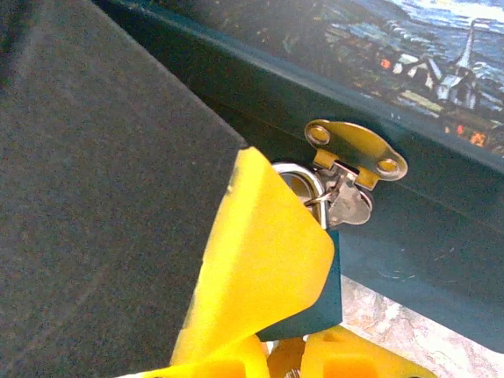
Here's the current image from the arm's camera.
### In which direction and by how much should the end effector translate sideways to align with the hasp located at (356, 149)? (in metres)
About 0.015 metres right, I think.

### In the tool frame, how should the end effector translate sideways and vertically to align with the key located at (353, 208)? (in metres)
Shift 0.017 metres right and 0.036 metres up.

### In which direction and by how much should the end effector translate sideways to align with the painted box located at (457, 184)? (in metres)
About 0.035 metres right, I think.

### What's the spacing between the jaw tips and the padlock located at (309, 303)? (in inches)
It's 0.9 inches.

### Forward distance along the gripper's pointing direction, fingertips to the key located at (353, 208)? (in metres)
Roughly 0.009 metres ahead of the tips.

